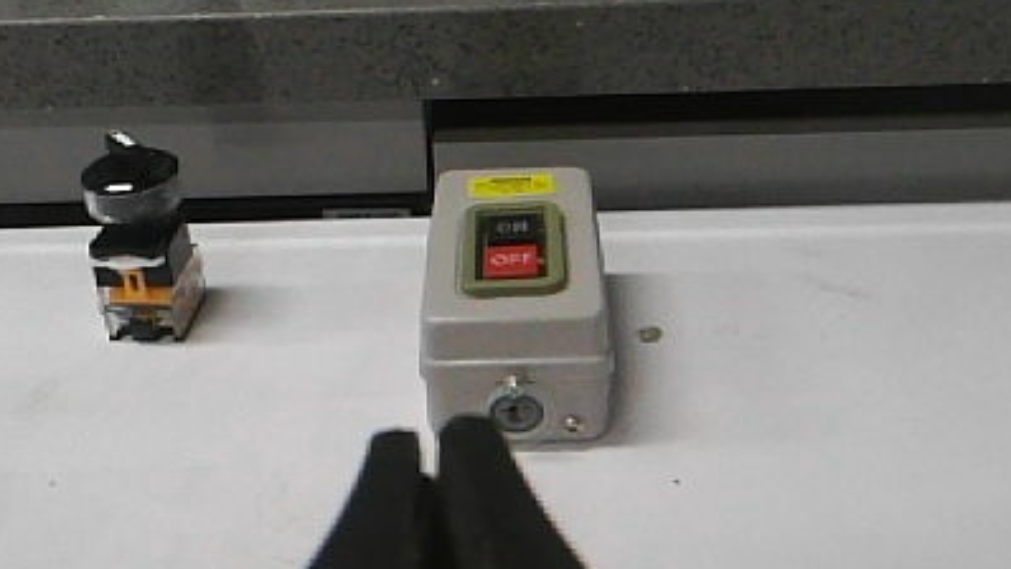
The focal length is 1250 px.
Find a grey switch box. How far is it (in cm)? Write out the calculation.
Pixel: (516, 311)
Opposite edges: (422, 306), (605, 306)
Size in pixels = 605 - 422 = 183 px
True size ≈ 5.6 cm
Distance = focal length · true size / size in pixels = 1250 · 5.6 / 183 = 38.3 cm
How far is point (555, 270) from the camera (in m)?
0.391
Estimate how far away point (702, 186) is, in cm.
52.5
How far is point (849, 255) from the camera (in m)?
0.484
